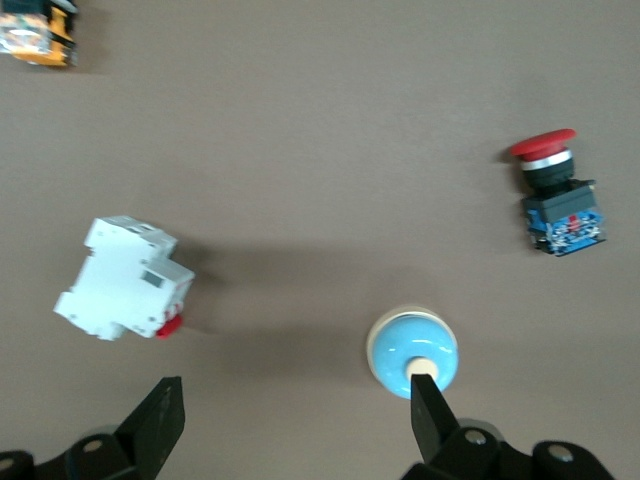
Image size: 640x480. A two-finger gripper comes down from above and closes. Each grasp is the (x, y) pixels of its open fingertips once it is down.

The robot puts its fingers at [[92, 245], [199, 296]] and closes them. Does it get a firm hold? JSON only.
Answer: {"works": true}

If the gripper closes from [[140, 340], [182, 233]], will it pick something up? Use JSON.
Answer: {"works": true}

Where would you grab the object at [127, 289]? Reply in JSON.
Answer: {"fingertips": [[83, 263], [197, 305]]}

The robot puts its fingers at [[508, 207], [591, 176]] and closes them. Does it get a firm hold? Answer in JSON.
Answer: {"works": true}

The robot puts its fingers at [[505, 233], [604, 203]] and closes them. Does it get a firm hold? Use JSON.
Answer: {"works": true}

